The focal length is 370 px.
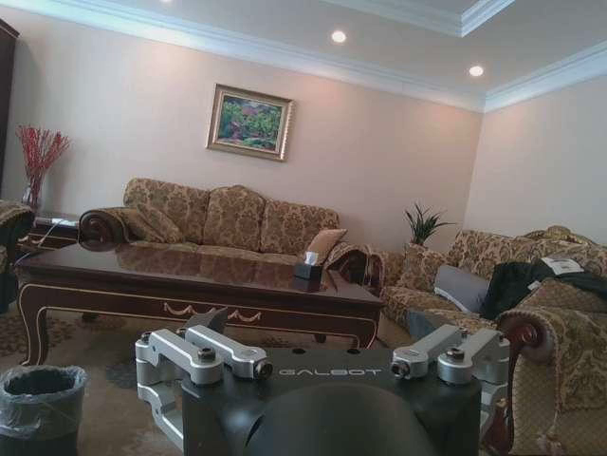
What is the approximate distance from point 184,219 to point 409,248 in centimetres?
202.0

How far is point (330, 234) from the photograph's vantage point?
11.017 feet

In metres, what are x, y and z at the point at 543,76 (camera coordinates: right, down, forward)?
(2.310, -1.453, 3.467)

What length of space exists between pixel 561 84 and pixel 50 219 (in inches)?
174.82

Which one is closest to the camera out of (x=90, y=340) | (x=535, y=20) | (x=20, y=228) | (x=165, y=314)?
(x=165, y=314)

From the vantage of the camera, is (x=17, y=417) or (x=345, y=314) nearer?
(x=17, y=417)

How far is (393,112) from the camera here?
407.9 centimetres

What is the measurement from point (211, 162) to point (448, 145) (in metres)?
2.652

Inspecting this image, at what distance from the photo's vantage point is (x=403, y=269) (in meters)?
2.831

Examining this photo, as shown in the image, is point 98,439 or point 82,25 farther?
point 82,25

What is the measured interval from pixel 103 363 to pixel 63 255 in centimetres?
58.0

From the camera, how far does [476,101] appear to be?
13.918 ft

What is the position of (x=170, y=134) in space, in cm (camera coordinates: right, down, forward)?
(-128.5, -96.0, 369.8)

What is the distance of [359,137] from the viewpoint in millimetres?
4036

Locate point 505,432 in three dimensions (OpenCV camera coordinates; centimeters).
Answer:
(86.7, 84.7, 154.0)

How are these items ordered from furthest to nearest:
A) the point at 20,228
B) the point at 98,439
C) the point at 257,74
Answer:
1. the point at 257,74
2. the point at 20,228
3. the point at 98,439

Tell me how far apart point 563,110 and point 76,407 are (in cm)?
398.5

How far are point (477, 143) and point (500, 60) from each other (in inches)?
42.01

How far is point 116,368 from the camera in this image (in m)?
1.841

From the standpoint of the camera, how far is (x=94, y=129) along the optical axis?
3.574m

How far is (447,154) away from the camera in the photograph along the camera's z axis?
13.885ft

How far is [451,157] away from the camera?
4246 millimetres
